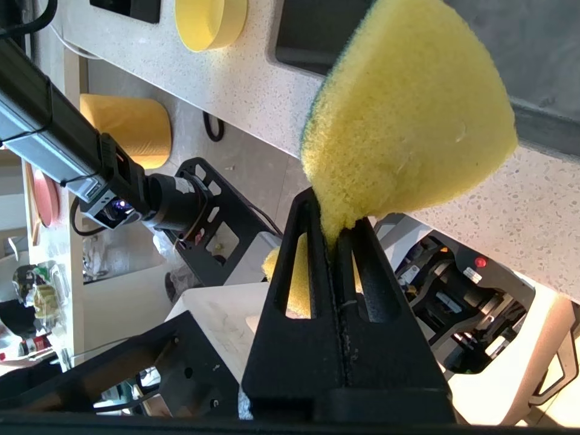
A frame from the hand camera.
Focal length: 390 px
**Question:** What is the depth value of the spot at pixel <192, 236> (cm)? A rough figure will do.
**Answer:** Around 65 cm.

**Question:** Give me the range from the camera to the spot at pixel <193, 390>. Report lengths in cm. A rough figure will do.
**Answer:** Roughly 28 cm.

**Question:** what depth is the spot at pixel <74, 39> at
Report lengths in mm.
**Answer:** 970 mm or so.

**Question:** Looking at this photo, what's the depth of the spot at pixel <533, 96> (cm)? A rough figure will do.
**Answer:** The camera is 47 cm from the spot at pixel <533, 96>.

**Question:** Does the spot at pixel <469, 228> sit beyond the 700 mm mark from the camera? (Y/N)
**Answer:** N

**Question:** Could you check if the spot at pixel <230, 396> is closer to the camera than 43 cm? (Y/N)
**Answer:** Y

